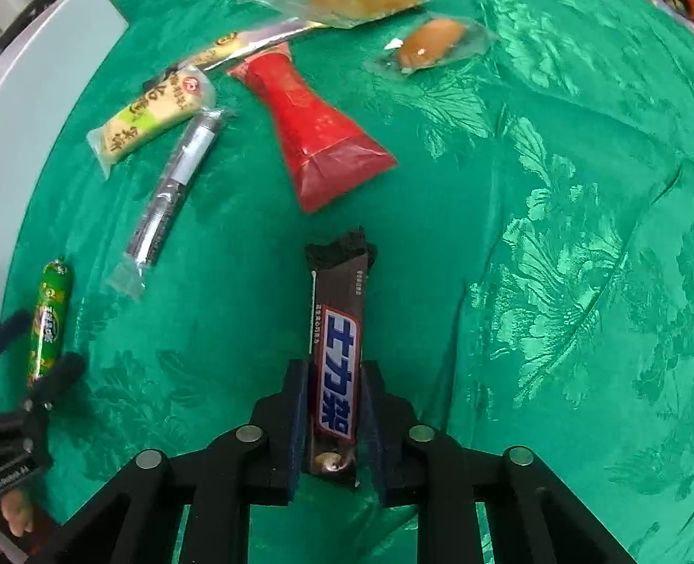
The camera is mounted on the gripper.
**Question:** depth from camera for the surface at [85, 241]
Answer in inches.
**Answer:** Roughly 6.9 inches

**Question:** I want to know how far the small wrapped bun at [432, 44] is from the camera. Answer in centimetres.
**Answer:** Roughly 15.0 centimetres

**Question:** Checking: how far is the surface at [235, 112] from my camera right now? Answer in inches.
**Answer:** Roughly 6.9 inches

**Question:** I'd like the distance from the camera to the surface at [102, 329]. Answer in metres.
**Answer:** Roughly 0.159 metres

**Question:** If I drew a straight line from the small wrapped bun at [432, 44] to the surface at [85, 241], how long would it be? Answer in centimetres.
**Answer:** Roughly 25.9 centimetres

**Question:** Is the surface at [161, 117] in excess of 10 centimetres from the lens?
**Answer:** Yes

